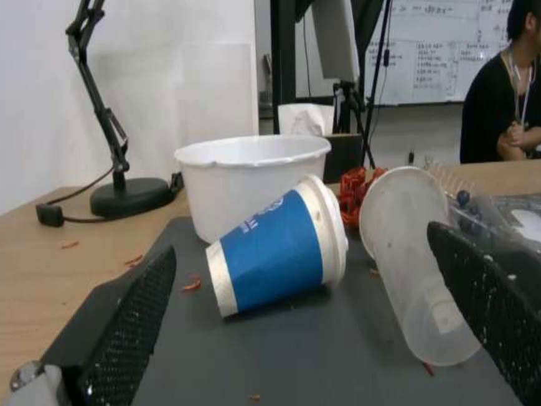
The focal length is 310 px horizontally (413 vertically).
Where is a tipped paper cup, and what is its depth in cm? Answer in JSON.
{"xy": [277, 252], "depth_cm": 26.4}
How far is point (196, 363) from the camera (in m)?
0.236
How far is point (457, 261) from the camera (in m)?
0.101
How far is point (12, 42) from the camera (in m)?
0.653
